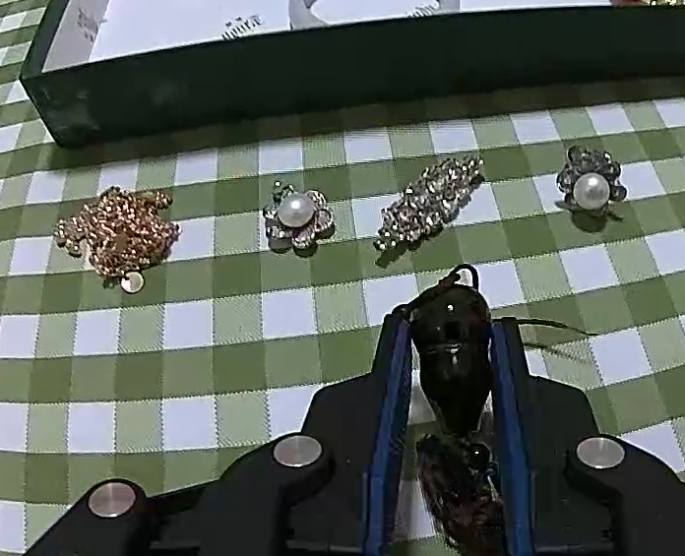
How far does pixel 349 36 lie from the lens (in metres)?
0.17

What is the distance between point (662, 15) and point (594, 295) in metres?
0.10

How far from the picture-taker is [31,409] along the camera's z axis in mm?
156

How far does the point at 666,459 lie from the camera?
0.14 m

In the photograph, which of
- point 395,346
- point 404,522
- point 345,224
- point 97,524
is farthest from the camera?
point 345,224

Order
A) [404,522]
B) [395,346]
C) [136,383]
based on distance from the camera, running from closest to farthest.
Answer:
[395,346]
[404,522]
[136,383]

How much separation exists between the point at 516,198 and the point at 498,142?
0.02 m

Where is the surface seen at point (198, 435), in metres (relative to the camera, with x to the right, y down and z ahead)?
(-0.038, 0.041, 0.151)

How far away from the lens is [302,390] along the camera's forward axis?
0.15m

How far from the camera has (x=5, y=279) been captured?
0.18 m

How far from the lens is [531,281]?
0.17 metres

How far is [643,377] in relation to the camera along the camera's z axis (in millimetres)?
147

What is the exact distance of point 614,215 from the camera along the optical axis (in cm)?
17.4

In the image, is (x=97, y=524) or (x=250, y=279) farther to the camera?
(x=250, y=279)

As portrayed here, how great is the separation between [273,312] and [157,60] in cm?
8.5

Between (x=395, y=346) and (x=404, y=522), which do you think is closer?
(x=395, y=346)

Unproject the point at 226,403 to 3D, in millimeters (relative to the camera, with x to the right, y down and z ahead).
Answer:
(-31, 33, 155)

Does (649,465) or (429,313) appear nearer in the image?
(649,465)

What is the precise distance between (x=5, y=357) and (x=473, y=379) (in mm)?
139

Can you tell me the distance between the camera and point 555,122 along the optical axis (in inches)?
7.68

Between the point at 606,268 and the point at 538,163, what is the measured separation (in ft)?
0.14

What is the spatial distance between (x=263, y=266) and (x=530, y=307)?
0.251 ft

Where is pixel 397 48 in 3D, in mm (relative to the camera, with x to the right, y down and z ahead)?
(16, -72, 183)
